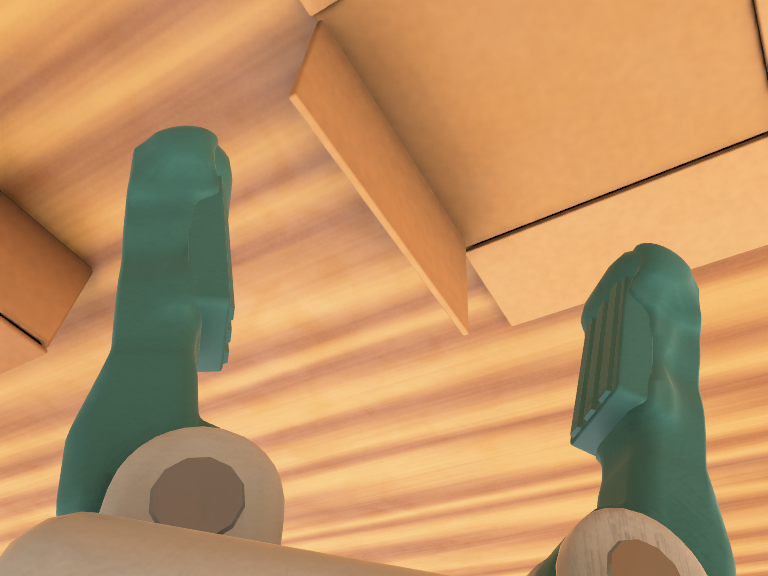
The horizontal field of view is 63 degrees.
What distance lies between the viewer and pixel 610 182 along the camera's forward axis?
10.81 inches

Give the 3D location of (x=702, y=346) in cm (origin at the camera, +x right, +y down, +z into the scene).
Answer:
(17.9, 3.3, 34.9)

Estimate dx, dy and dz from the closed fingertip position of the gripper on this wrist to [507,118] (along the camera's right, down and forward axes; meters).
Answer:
(0.044, -0.059, 0.134)

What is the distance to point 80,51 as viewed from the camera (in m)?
0.254

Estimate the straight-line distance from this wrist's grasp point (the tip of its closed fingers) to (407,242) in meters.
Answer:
0.112

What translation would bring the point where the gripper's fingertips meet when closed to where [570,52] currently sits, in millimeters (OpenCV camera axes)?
(64, -78, 114)

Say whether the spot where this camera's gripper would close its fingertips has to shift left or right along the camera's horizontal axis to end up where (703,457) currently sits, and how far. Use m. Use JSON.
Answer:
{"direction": "right", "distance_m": 0.038}

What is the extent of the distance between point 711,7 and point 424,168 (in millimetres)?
122

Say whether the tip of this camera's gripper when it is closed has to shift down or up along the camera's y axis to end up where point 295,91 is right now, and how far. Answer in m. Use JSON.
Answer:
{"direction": "up", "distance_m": 0.050}

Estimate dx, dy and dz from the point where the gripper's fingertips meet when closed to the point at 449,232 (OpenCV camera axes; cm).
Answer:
(2.3, -1.4, 16.4)

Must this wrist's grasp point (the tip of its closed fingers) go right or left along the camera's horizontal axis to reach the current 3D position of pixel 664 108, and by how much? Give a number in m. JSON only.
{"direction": "right", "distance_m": 0.105}

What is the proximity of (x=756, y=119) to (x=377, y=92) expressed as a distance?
0.152 meters

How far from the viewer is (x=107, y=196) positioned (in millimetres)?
305

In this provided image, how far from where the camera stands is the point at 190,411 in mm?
74

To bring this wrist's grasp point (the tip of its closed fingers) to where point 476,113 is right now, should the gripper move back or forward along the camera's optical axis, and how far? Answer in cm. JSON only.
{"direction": "forward", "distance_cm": 13.4}

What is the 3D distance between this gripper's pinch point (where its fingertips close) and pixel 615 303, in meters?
0.039

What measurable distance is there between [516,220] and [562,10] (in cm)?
9.6

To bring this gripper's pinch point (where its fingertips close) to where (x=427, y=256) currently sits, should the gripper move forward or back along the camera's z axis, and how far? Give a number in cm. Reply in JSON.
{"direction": "forward", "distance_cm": 12.6}

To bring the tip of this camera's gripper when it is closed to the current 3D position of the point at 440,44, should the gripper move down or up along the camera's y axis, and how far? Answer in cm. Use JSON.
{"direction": "up", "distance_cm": 8.2}

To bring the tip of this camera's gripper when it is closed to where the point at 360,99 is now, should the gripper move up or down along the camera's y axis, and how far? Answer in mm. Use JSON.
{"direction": "up", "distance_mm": 62}
